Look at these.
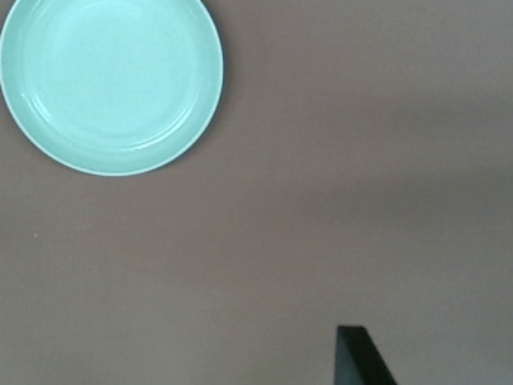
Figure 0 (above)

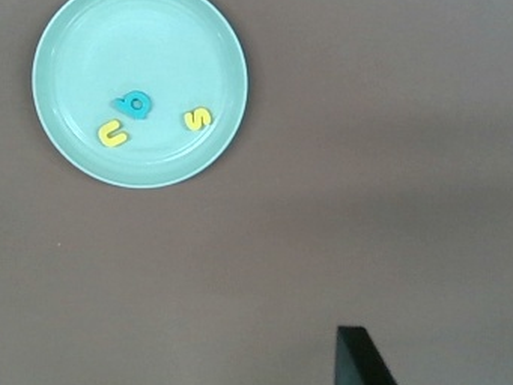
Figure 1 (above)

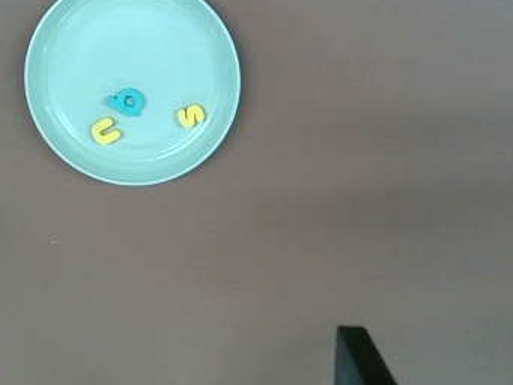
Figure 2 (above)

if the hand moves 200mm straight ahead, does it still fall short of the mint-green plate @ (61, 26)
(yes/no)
Yes.

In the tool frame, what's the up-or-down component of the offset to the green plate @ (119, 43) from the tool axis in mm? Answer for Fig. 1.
That's 92mm up, gripper frame.

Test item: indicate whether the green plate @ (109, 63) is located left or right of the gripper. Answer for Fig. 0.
left

